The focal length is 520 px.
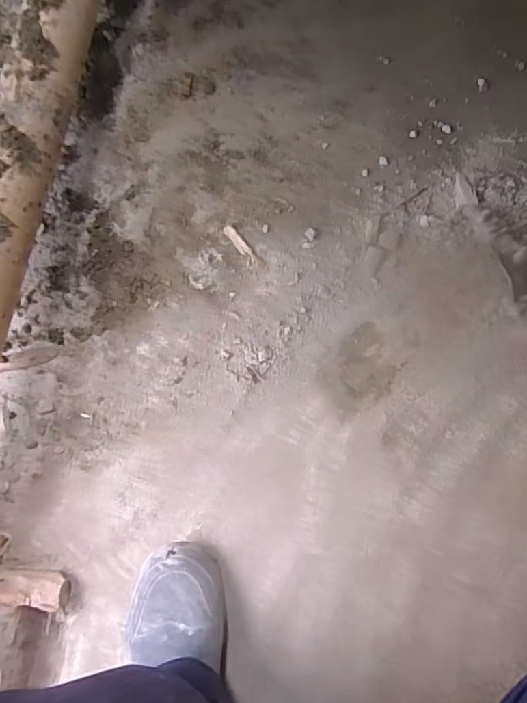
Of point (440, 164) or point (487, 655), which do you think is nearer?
point (487, 655)

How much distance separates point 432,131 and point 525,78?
132mm

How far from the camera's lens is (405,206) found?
1.995 feet

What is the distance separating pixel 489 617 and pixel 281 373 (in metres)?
0.342

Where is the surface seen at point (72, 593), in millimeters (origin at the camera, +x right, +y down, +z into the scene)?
(-215, 272, 603)

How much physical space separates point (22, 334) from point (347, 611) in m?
0.493

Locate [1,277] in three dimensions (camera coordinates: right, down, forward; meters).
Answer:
(-0.266, -0.076, 0.541)

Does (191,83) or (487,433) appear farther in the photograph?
(191,83)

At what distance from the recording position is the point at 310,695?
56.7 centimetres

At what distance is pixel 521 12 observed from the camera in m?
0.616

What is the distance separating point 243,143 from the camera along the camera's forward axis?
638 mm

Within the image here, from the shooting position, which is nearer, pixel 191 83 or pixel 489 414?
pixel 489 414

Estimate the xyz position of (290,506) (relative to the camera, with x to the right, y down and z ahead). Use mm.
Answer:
(31, 174, 590)

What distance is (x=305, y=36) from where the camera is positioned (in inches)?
25.09

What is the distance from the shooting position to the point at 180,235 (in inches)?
24.96

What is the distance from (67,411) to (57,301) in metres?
0.132

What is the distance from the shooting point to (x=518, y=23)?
24.31 inches

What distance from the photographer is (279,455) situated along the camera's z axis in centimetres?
59.8

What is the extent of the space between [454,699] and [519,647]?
3.44 inches

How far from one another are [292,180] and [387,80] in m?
0.170

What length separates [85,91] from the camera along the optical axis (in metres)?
0.656
